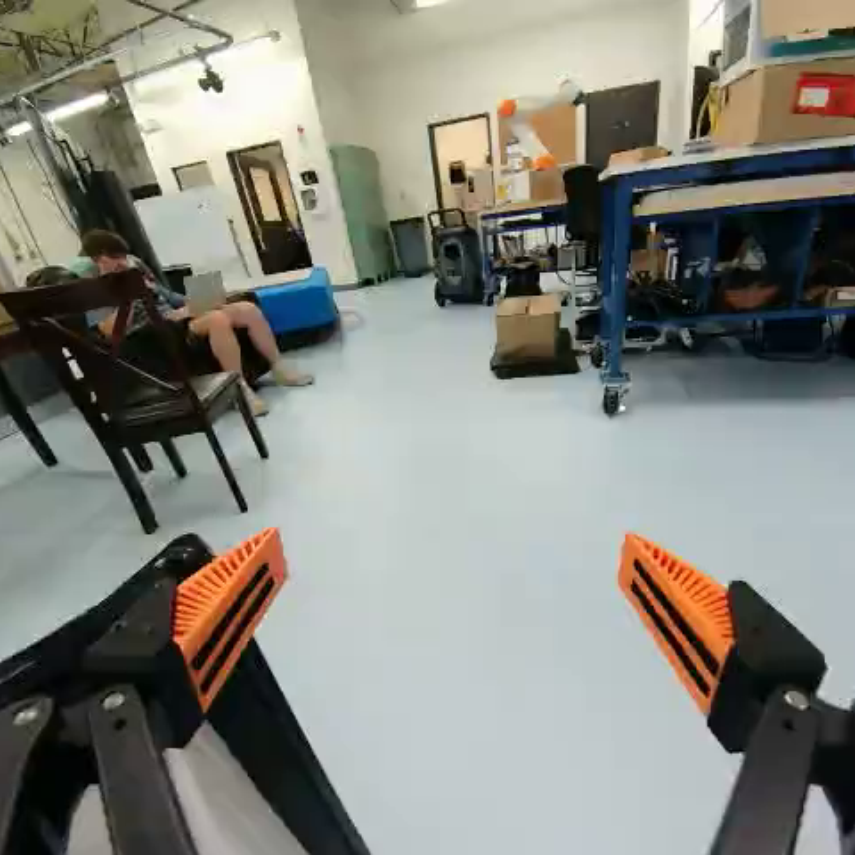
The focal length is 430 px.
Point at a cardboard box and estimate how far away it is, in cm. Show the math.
Position in the image: (825, 97)
Edges: (801, 62), (809, 138)
Span in pixels = √((809 − 801)² + (138 − 62)²) = 76 px
Physical span ≈ 22.8 cm
Depth = focal length × physical span / span in pixels = 430 × 22.8 / 76 = 129.0 cm
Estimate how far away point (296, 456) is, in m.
2.016
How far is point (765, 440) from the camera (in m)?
1.658
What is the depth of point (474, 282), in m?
4.565
